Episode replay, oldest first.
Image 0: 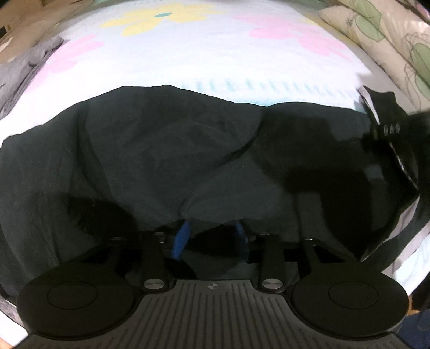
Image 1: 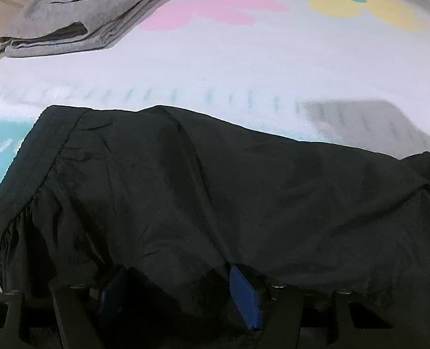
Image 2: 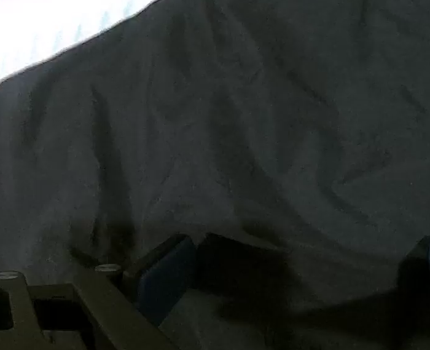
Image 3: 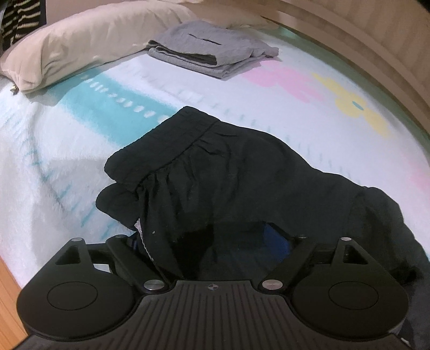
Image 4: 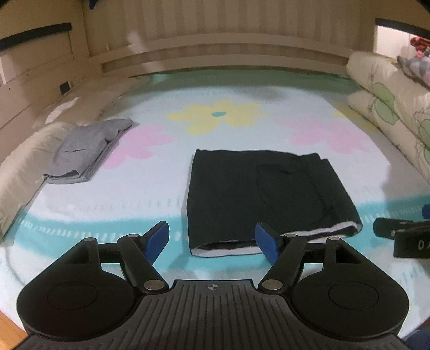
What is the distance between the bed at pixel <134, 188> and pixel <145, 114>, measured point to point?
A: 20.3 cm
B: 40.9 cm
B: 40.9 cm
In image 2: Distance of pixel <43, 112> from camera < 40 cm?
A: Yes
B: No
A: Yes
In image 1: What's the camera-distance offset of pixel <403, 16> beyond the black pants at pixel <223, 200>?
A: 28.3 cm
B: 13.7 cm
A: 28.3 cm
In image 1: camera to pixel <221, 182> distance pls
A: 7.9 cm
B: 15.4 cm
B: 15.4 cm
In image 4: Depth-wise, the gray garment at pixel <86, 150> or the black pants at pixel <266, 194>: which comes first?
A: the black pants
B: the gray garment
A: the black pants
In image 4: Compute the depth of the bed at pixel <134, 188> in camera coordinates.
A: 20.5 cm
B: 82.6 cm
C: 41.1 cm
C: 41.1 cm
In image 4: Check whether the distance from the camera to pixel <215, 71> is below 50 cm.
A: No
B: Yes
A: No
